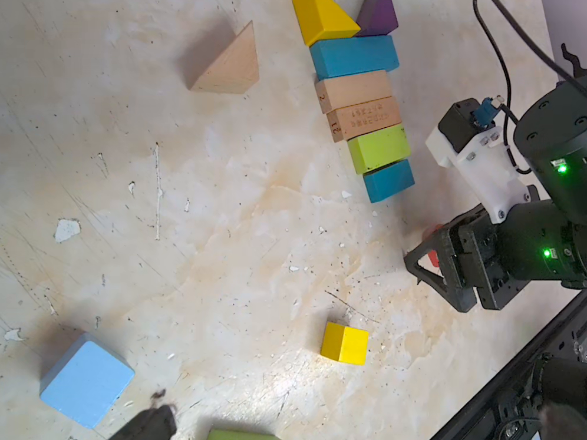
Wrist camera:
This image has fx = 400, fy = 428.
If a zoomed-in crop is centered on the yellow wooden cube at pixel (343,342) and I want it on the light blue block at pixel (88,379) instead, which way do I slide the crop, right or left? left
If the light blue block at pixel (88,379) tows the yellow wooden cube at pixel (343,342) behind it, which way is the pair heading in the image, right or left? left
